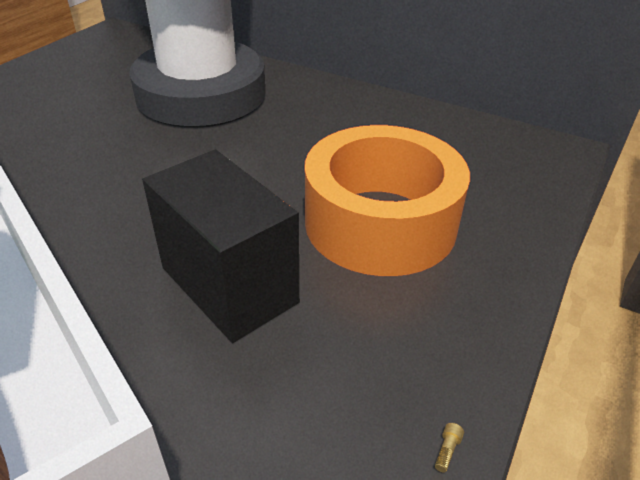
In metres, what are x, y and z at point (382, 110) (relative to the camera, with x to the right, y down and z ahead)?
(0.059, -0.121, 0.533)

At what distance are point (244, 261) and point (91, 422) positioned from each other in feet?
0.359

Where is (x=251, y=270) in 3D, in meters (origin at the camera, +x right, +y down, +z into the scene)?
(-0.036, 0.016, 0.300)

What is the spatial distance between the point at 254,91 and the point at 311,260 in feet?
0.679

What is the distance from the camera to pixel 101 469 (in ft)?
0.650

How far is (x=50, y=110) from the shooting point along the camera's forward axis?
52.3 cm

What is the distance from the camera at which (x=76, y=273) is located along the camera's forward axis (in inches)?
14.36

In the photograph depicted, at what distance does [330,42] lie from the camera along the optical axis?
0.570 meters

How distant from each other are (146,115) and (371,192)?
222 mm

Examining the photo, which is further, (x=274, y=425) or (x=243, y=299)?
(x=243, y=299)

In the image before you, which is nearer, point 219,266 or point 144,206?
point 219,266

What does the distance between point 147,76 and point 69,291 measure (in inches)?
11.93

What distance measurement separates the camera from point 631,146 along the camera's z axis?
1.780 m

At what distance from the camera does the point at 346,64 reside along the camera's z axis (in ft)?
1.889

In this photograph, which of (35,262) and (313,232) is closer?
(35,262)

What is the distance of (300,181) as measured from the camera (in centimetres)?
44.5

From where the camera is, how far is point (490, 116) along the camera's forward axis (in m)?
0.527
